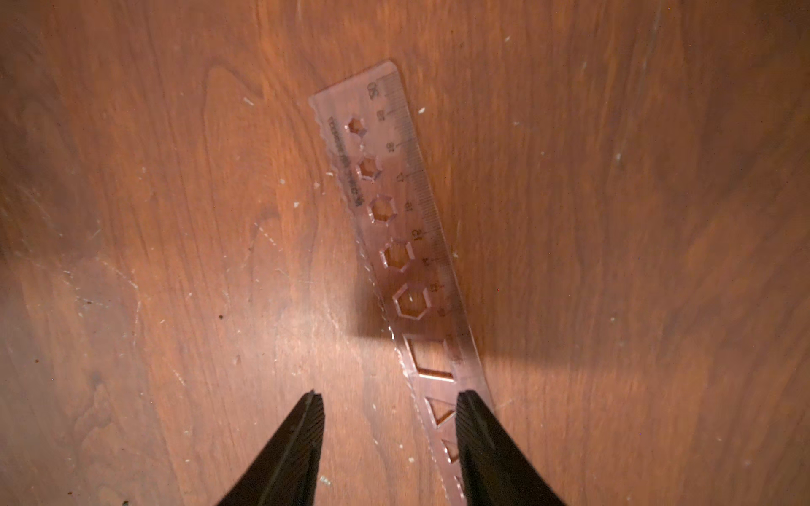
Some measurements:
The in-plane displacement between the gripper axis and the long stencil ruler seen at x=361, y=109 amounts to 13 millimetres to the left and 84 millimetres up.
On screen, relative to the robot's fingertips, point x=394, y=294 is higher.
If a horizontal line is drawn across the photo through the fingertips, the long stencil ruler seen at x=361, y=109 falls above it.
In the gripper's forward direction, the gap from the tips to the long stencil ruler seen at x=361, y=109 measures 44 millimetres.
